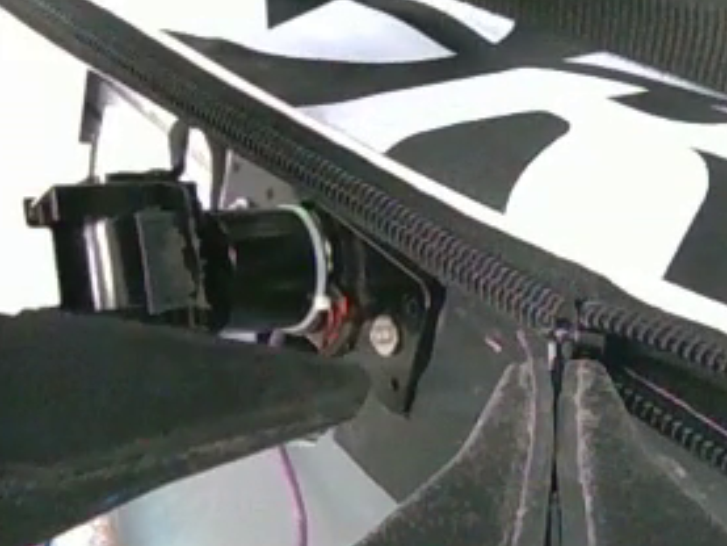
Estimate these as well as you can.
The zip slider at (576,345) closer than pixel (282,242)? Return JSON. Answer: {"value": true}
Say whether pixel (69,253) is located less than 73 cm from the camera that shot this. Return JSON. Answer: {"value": true}
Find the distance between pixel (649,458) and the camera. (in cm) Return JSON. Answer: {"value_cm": 10.3}
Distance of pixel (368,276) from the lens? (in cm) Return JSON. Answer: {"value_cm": 56.0}
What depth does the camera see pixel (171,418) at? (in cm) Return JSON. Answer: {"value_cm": 19.6}
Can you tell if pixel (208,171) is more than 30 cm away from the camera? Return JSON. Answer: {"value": true}
